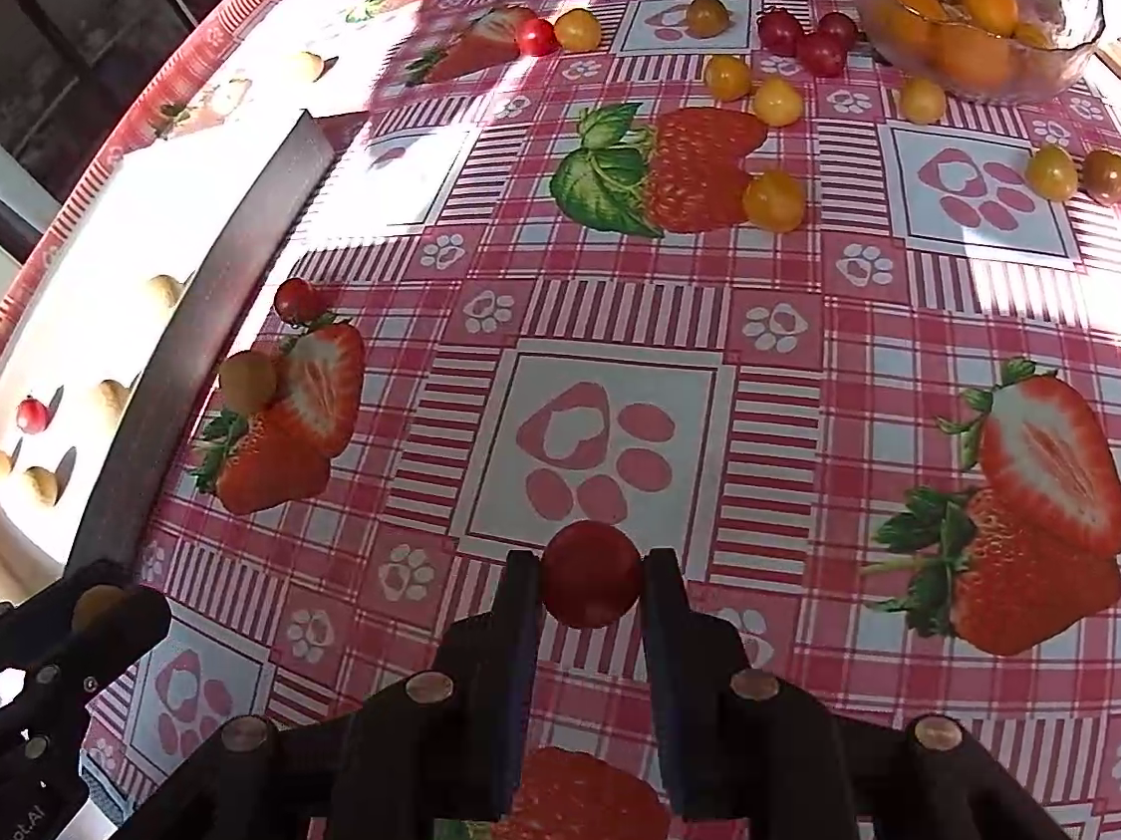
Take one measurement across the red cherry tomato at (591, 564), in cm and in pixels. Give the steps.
Real span ≈ 2.2 cm
Endpoints: (590, 520), (594, 629)
Span in pixels = √((594 − 590)² + (629 − 520)²) = 109 px
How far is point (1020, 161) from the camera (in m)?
0.186
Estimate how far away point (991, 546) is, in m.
0.136
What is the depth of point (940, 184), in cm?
19.1
